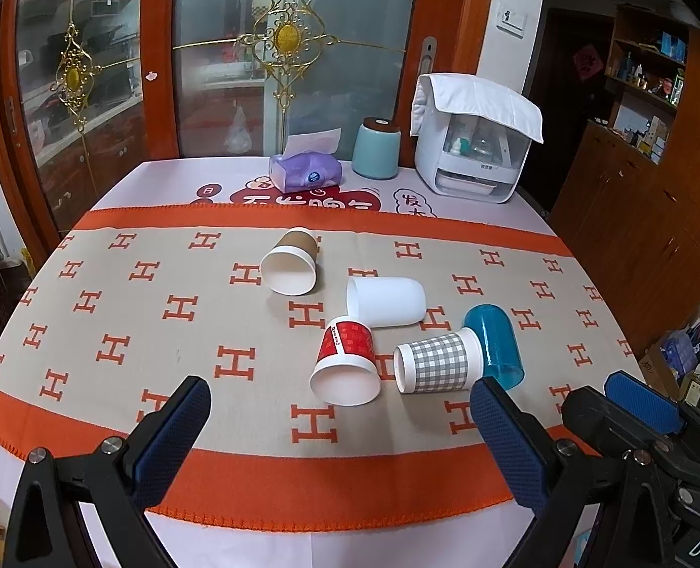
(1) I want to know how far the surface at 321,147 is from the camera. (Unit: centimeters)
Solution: ~61.6 centimeters
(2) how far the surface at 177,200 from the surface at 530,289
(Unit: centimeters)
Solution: ~72.4 centimeters
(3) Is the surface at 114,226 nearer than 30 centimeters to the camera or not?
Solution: no
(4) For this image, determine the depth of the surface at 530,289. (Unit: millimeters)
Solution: ~510 millimeters
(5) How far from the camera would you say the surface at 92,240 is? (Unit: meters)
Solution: ~0.448 meters
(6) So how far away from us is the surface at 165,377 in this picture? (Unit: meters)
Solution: ~0.302 meters
